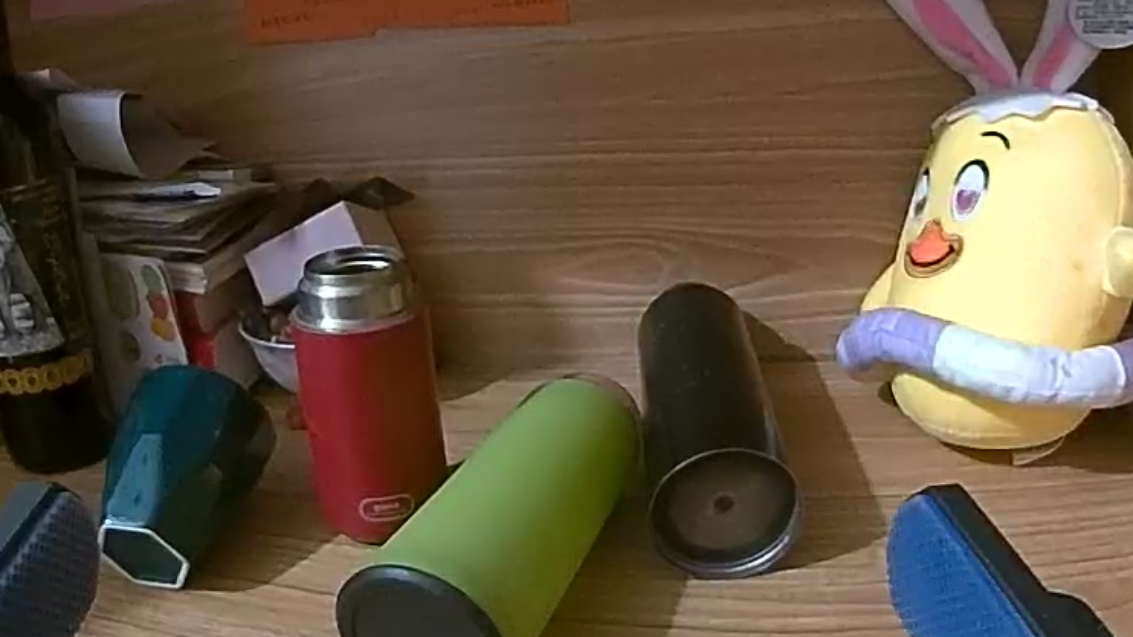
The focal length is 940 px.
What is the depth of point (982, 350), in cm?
36.2
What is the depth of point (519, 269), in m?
0.60
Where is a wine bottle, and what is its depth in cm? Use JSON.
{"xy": [0, 159], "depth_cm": 45.0}
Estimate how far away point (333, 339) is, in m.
0.39
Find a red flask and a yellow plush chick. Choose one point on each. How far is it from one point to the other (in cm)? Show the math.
Red flask: at (365, 365), depth ~ 39.0 cm
Yellow plush chick: at (1019, 242), depth ~ 37.5 cm
Difference across the image ~ 29.4 cm
Depth difference = 39.0 - 37.5 = 1.5 cm
Straight-line distance = sqrt(difference across the image**2 + depth difference**2) = sqrt(29.4**2 + 1.5**2) = 29.4 cm
